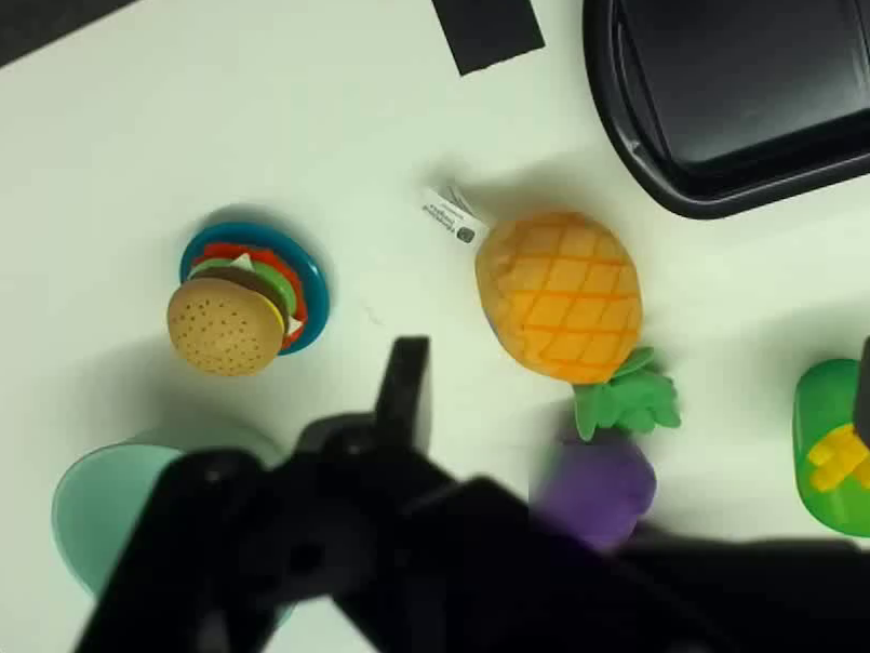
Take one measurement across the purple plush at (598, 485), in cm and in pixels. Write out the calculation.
Actual size ≈ 6.4 cm
Opposite edges: (553, 459), (645, 512)
Size in pixels = √((645 - 553)² + (512 - 459)²) = 106 px
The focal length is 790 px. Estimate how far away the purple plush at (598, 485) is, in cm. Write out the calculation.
Depth = focal length · actual size / size in pixels = 790 · 6.4 / 106 = 47.7 cm
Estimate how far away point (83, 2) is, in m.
1.184
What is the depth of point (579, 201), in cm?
45.7
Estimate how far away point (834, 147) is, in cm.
40.7
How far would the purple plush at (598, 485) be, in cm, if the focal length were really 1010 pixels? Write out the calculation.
Depth = focal length · actual size / size in pixels = 1010 · 6.4 / 106 = 61.0 cm
